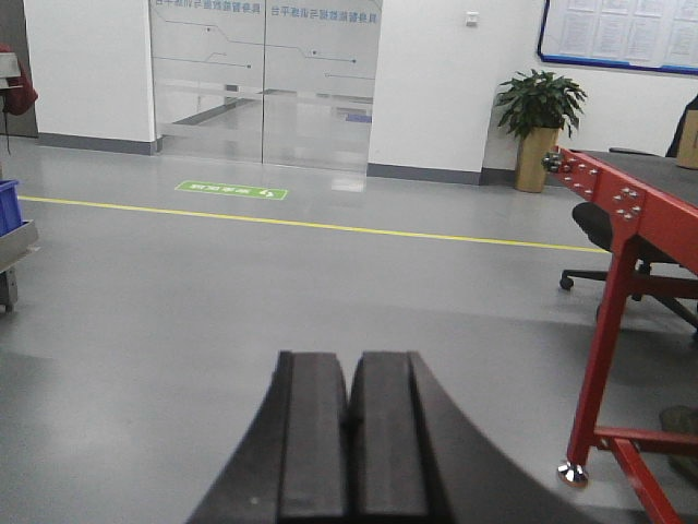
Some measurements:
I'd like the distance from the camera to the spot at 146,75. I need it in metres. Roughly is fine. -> 4.43 m
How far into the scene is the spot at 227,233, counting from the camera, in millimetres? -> 2961 mm
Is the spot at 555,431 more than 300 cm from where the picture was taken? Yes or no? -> no
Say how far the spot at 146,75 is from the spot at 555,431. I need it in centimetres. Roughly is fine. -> 411 cm
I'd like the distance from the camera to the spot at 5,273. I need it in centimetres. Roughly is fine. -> 194 cm
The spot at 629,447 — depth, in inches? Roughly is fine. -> 53 in
